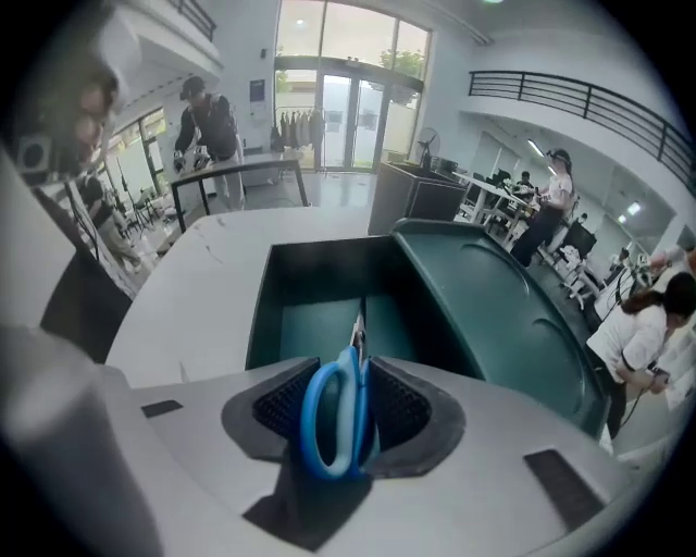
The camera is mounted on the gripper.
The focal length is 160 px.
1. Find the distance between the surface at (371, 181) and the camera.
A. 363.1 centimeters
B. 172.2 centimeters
A. 363.1 centimeters
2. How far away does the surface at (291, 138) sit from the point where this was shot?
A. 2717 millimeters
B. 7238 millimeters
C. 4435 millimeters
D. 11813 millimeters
A. 2717 millimeters
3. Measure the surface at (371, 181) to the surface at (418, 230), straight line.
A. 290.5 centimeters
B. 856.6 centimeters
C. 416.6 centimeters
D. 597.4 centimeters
C. 416.6 centimeters
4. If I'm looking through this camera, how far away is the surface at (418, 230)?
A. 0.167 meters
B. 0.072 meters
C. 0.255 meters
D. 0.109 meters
A. 0.167 meters
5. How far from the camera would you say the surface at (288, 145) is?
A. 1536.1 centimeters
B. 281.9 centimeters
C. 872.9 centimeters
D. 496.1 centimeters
B. 281.9 centimeters
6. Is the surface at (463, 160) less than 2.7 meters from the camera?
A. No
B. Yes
A. No
